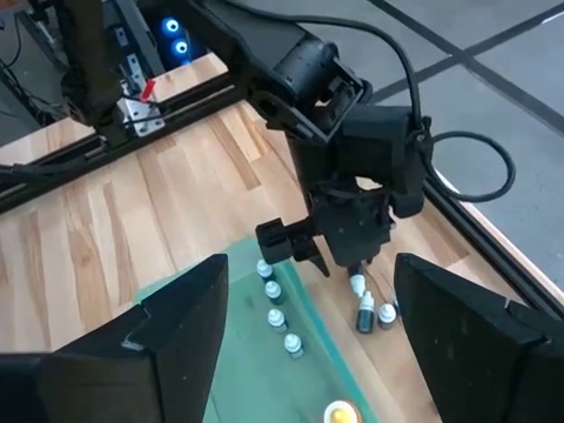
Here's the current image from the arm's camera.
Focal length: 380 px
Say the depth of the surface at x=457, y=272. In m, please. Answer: Maybe 0.460m.
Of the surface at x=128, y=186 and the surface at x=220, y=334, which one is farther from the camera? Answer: The surface at x=128, y=186 is deeper.
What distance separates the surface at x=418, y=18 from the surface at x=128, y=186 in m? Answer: 2.178m or so.
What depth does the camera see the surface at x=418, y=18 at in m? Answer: It's roughly 2.206m from the lens.
